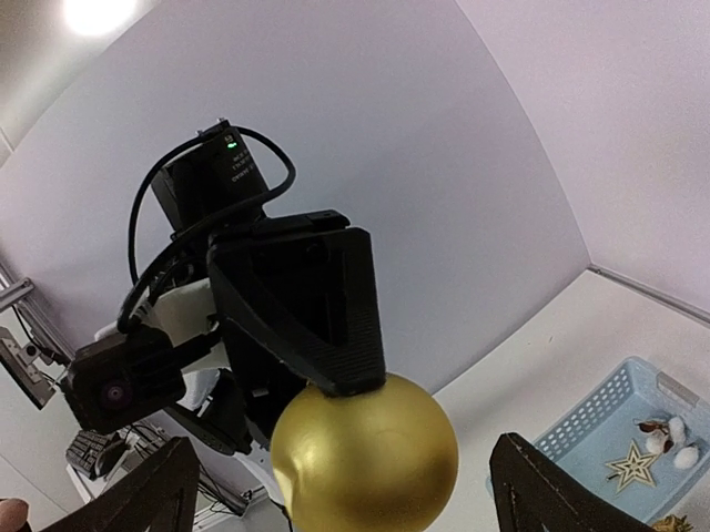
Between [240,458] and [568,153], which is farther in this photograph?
[568,153]

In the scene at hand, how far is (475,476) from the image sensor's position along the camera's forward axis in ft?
1.843

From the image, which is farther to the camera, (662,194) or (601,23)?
(662,194)

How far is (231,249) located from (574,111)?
0.657 metres

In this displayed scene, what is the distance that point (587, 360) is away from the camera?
597 millimetres

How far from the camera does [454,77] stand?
638 mm

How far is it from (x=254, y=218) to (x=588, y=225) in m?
0.782

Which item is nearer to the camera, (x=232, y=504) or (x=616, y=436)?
(x=616, y=436)

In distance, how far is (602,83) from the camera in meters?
0.442

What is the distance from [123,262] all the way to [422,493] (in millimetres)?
700

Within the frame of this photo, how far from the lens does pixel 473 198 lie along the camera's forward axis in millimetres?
708

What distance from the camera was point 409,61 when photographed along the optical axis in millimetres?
617

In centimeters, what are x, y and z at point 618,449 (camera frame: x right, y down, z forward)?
(40.3, 27.2, 42.2)

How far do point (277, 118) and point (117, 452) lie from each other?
735 mm

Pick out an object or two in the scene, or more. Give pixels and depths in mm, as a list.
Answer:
- ball [366,454]: 82 mm

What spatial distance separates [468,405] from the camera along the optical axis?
71.0 cm

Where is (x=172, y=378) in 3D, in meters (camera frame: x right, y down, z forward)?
(-0.075, 0.048, 0.147)

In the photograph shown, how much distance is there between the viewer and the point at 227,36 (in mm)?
553
